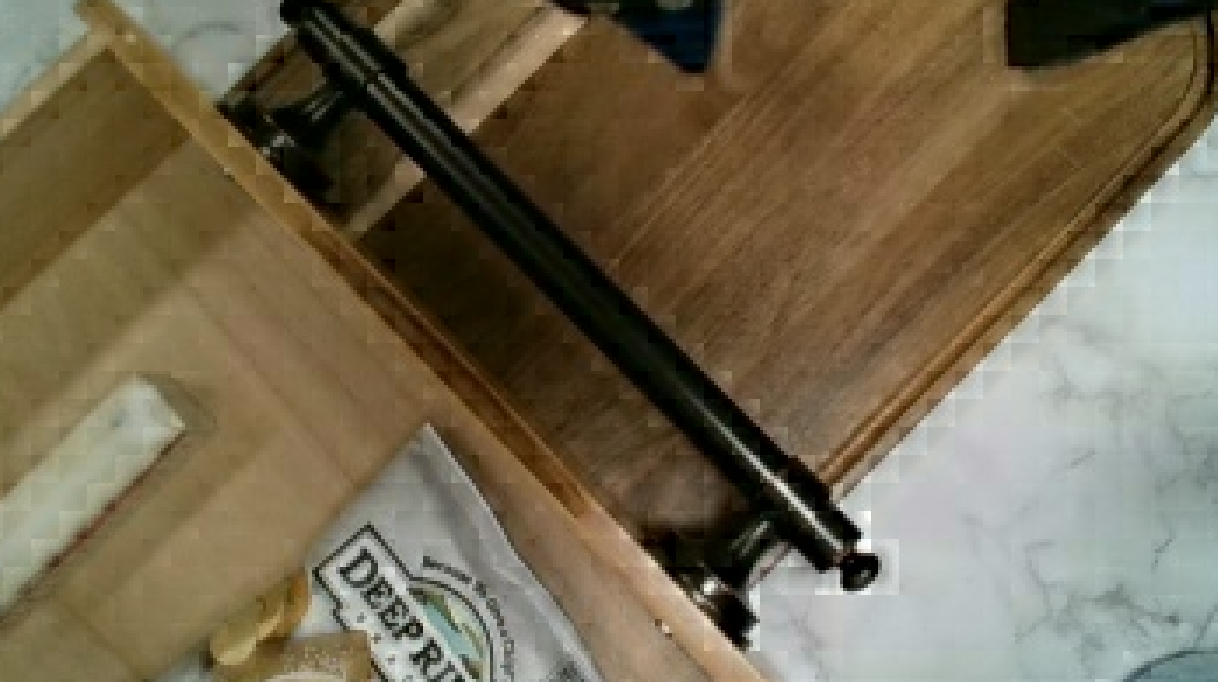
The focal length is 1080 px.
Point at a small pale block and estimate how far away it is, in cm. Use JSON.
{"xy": [40, 501], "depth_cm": 40.3}
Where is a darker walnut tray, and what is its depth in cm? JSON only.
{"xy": [869, 222], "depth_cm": 46.0}
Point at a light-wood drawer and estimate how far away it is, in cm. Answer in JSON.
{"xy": [155, 327], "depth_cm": 44.5}
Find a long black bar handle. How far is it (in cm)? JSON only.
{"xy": [575, 281], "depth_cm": 38.8}
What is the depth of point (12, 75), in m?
0.49
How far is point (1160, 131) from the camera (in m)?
0.46
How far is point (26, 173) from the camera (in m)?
0.40
